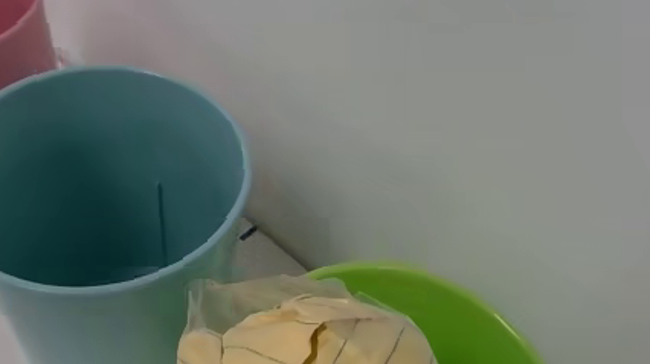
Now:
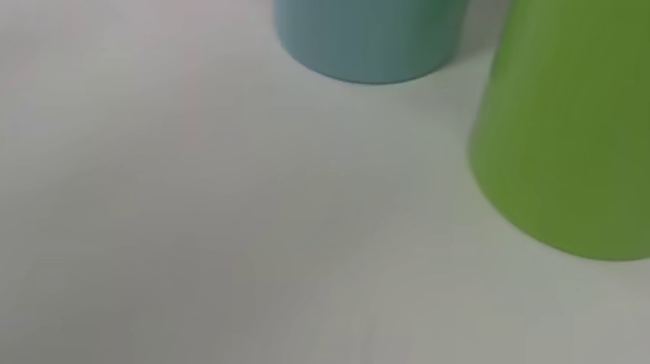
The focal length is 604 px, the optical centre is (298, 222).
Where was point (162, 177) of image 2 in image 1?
out of view
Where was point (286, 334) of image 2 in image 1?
out of view
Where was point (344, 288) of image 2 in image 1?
out of view
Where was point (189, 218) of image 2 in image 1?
out of view
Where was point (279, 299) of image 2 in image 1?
out of view
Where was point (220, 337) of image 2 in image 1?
out of view
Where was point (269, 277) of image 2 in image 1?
out of view
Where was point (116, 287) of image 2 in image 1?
out of view
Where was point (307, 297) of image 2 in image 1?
out of view
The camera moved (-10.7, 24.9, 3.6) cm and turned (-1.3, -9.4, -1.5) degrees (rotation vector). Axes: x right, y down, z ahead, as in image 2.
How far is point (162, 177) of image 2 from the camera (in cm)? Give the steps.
In image 1: out of view, so can't triangulate
Depth ≈ 38.7 cm
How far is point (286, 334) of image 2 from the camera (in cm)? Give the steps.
In image 1: out of view, so can't triangulate
Depth ≈ 32.5 cm
